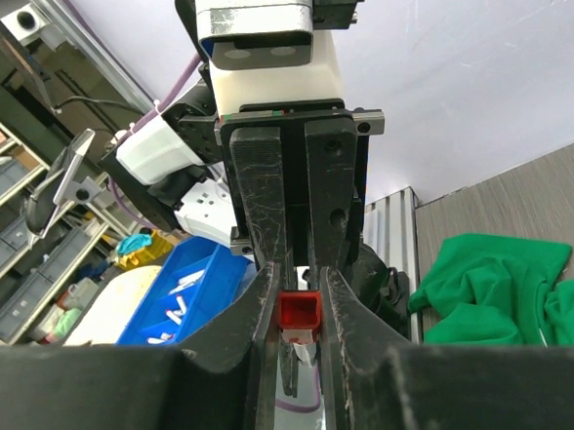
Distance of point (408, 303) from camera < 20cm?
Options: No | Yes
No
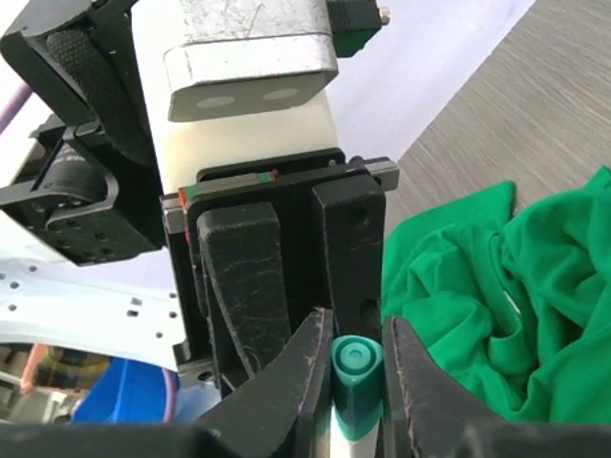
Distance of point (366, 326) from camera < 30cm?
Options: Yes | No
Yes
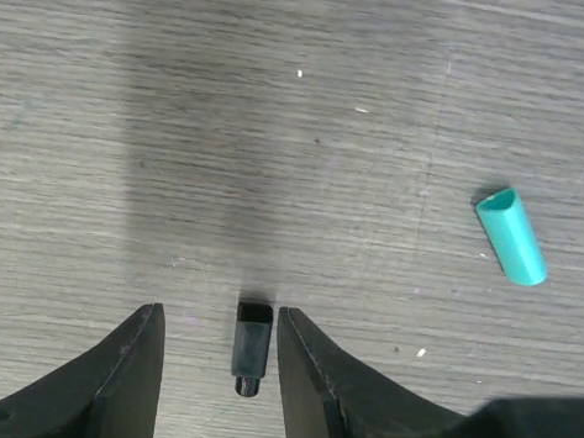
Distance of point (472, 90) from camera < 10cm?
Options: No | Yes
No
